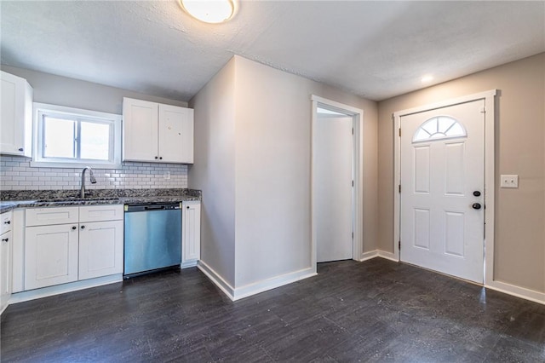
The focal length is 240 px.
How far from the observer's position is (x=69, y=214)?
241 cm

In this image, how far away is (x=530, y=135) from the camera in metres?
2.30

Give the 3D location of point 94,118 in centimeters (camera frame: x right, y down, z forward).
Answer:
(-229, -81, 304)

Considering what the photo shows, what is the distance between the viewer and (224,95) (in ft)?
8.32

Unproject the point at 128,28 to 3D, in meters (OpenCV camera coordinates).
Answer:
(-1.17, -1.24, 1.92)

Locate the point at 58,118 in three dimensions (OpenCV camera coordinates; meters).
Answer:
(-2.61, -0.76, 2.88)

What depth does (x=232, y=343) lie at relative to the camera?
5.44 ft

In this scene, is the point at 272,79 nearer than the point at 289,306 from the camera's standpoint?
No

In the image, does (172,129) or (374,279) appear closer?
(374,279)

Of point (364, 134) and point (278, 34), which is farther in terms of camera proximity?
point (364, 134)

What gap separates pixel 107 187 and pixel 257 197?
212 cm

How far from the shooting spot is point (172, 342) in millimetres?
1669

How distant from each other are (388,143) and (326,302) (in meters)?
2.44

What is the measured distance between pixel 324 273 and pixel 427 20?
2.66 metres

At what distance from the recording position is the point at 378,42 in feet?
6.87

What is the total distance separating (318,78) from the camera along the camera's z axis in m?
2.85

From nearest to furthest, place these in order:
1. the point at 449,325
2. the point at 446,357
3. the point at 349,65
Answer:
the point at 446,357, the point at 449,325, the point at 349,65

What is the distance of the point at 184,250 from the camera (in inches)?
120

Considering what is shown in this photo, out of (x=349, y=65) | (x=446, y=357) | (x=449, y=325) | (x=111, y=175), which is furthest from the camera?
(x=111, y=175)

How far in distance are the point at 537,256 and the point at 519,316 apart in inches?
26.8

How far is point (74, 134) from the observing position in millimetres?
2982

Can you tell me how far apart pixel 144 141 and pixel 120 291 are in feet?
5.89

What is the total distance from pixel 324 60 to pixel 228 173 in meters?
1.50
